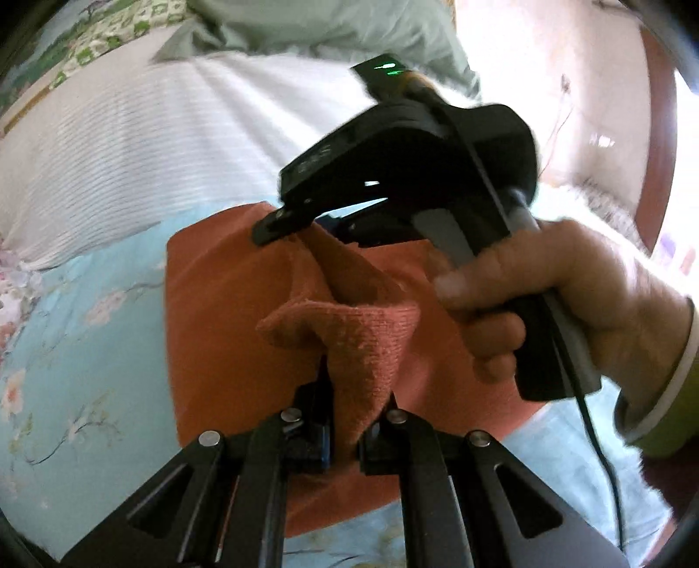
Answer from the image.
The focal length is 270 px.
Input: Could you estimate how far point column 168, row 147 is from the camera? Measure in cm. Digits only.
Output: 32.6
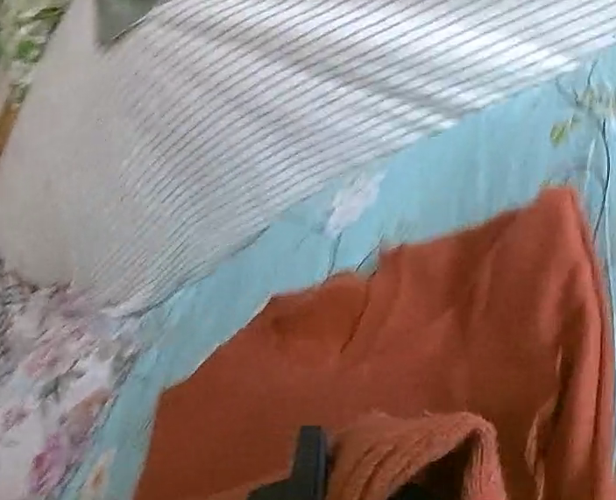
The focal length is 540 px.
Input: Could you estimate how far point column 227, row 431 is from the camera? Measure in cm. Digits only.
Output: 43.4
